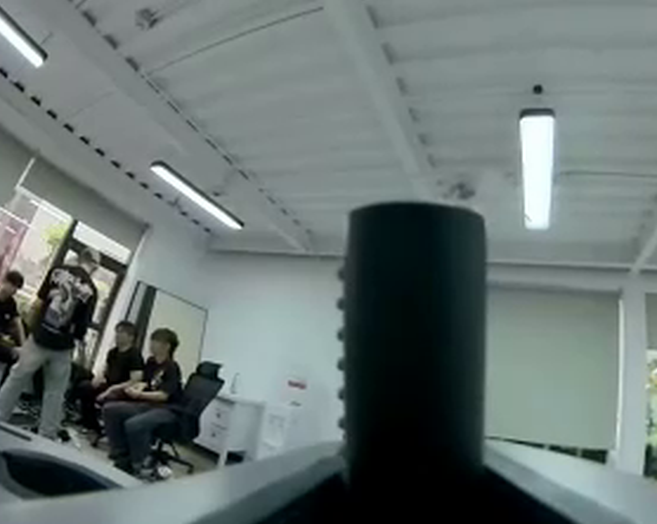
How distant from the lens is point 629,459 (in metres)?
2.24

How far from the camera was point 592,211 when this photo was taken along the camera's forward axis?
98.01 inches

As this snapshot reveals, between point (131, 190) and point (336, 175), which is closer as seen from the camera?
point (336, 175)

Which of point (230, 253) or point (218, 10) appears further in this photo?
point (230, 253)

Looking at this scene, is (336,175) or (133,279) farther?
(133,279)

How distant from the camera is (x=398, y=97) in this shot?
6.795ft

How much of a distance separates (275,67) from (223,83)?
503mm

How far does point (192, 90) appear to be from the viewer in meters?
2.66

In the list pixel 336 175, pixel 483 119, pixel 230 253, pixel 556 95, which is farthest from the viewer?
pixel 230 253

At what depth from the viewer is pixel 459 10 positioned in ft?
4.83

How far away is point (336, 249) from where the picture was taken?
14.474 feet

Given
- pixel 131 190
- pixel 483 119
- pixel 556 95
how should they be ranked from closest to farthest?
pixel 556 95
pixel 483 119
pixel 131 190

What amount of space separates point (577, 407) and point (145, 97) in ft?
15.44

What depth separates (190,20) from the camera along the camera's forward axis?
2.03 m

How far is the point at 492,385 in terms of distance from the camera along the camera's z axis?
321.9 centimetres

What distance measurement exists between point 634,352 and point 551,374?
2.838 ft

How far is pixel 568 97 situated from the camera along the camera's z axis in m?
1.66

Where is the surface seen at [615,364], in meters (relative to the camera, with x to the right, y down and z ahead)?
(2.744, 1.043, 2.682)

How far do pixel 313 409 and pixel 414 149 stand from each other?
297.2 centimetres

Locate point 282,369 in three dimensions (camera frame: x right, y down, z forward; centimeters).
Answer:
(-57.5, 127.4, 427.1)

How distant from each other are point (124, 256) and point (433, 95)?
14.749ft

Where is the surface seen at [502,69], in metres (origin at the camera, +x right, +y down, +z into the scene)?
(0.920, -1.099, 1.688)

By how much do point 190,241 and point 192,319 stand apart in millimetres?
1113
